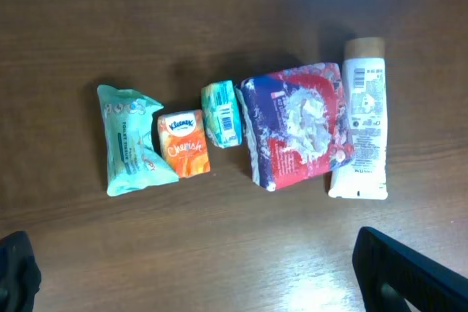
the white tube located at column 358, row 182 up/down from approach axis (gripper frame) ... 7.0 in down
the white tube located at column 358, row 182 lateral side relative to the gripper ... right
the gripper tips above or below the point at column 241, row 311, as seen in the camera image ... above
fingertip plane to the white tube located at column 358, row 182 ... 11.4 in
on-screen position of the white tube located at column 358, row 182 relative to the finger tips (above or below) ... above
